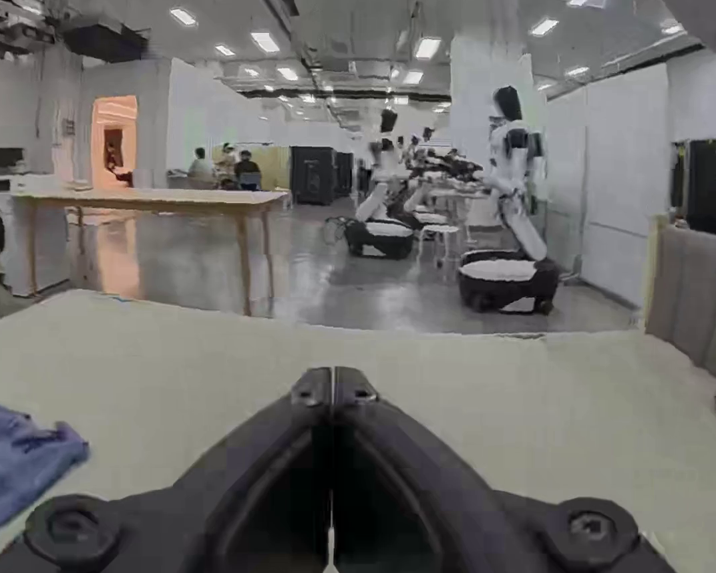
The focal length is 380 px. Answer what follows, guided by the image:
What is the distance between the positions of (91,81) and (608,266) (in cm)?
899.1

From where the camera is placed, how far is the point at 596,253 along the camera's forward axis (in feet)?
9.295

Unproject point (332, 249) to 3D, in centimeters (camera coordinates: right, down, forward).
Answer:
(-29.0, -42.7, 438.0)

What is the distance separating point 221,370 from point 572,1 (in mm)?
8675

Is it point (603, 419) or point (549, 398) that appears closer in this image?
point (603, 419)

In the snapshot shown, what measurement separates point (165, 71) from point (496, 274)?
670.8cm

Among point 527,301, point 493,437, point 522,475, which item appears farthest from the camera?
point 527,301

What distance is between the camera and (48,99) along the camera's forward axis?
199.21 inches

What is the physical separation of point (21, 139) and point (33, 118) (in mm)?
534

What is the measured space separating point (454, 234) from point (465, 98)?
324.4 centimetres

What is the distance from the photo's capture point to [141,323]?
0.998 meters

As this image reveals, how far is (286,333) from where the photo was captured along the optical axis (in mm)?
1058

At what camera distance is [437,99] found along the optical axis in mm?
7508

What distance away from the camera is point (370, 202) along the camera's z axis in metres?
3.823

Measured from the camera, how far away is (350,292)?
295.6 centimetres

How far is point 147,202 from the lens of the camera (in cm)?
174.6

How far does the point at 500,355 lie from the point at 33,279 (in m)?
2.764

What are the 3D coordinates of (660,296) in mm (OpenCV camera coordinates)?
(941, 79, 954)

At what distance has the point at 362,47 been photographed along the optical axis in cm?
737.6

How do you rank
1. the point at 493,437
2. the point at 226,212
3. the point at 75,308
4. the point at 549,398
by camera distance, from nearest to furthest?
the point at 493,437, the point at 549,398, the point at 75,308, the point at 226,212

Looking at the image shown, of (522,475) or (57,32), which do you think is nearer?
(522,475)

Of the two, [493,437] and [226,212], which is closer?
[493,437]

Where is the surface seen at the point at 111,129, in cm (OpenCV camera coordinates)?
(-518.9, -307.7, 630.8)
